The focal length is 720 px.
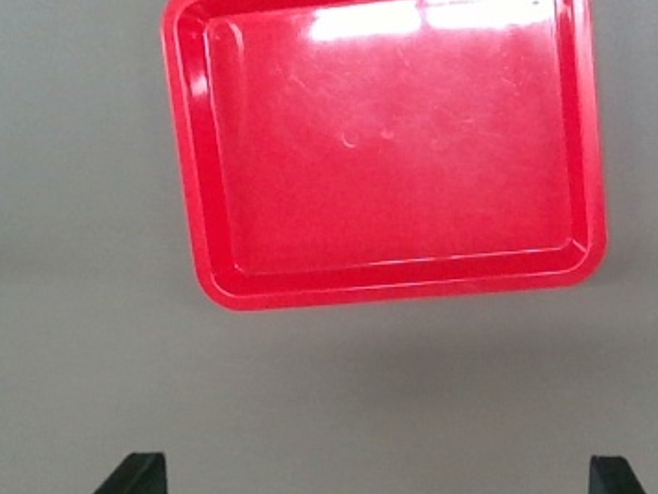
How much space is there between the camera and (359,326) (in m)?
0.621

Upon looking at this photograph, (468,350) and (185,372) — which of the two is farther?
(185,372)

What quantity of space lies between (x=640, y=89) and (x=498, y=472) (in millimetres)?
346

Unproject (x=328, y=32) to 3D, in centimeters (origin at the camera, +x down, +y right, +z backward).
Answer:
(-17.3, 0.0, -57.4)

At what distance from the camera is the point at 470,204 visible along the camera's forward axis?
0.579 m

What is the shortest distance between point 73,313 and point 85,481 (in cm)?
16.0

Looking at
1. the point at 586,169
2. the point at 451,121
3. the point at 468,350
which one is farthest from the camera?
the point at 468,350

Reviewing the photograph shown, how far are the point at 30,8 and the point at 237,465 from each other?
43.4cm

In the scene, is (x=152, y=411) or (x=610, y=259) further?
(x=152, y=411)

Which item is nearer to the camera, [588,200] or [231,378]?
[588,200]

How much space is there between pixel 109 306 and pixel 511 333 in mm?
352

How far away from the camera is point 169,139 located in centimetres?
62.4

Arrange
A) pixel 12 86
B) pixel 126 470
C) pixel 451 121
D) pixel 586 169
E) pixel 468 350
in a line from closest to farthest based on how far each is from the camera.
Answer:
pixel 126 470
pixel 586 169
pixel 451 121
pixel 468 350
pixel 12 86

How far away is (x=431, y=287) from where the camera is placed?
0.575 metres

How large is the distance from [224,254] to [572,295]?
29.3 centimetres

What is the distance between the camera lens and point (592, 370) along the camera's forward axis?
1.923 feet

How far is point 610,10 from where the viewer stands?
0.526 meters

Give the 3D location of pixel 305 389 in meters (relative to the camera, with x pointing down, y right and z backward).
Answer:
(0.123, -0.018, -0.643)

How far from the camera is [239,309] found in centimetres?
61.5

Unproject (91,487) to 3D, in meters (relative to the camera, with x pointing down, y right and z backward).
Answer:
(0.220, -0.215, -0.708)

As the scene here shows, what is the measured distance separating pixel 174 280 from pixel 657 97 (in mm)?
433

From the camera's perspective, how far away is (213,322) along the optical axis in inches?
25.54

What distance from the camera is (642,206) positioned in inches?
21.68
